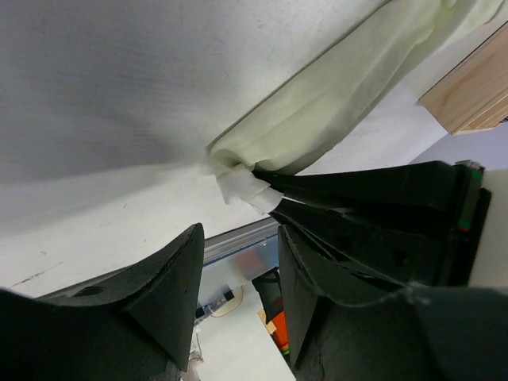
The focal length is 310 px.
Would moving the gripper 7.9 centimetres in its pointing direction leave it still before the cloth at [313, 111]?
Nope
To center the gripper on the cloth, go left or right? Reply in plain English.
Right, no doubt.
